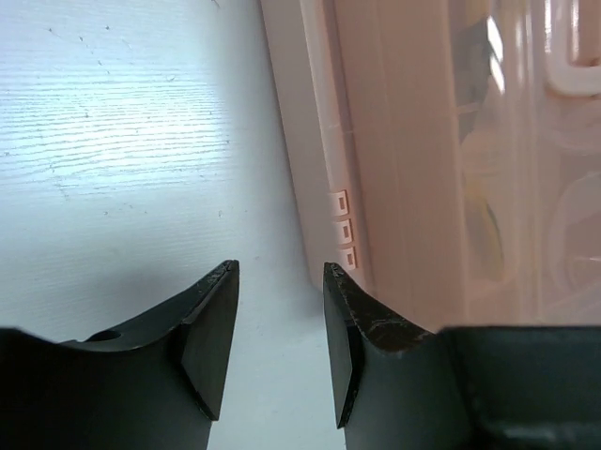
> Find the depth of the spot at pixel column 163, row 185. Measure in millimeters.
301 mm, roughly.
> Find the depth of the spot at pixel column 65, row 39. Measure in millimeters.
259 mm, roughly.
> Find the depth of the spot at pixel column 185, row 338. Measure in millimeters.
80 mm, roughly.
